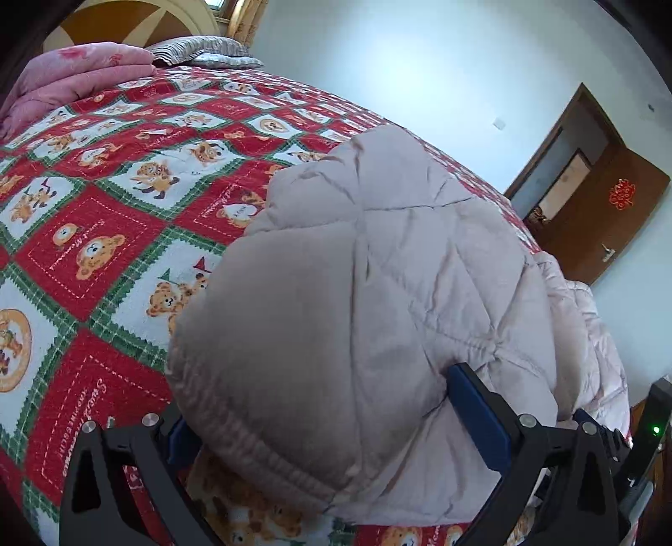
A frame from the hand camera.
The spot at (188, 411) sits 66 millimeters from the camera.
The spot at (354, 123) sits 586 millimeters from the camera.
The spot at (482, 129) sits 1585 millimeters from the camera.
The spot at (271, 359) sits 73 millimeters from the camera.
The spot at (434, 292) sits 118 millimeters from the camera.
